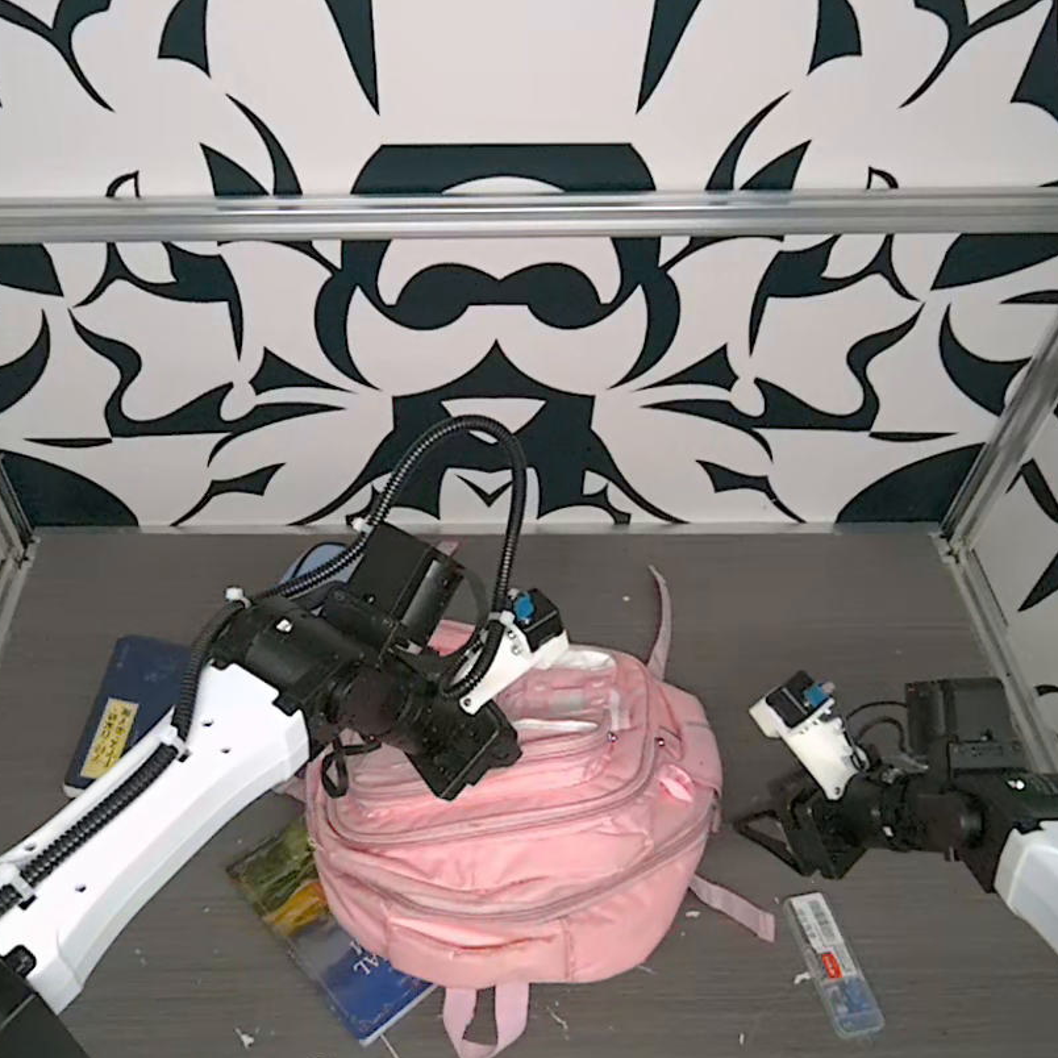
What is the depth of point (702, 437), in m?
1.189
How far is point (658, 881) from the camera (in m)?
0.811
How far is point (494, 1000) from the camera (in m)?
0.750
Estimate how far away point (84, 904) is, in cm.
44.9
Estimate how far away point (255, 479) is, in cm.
123.6
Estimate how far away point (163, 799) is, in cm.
48.6
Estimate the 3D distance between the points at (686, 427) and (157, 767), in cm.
87.1
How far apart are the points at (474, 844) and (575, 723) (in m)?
0.133
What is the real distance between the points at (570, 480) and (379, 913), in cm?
66.1
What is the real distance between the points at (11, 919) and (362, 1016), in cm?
46.8
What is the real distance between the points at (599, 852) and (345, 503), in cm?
65.9
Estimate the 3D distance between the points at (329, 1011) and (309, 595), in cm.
41.9
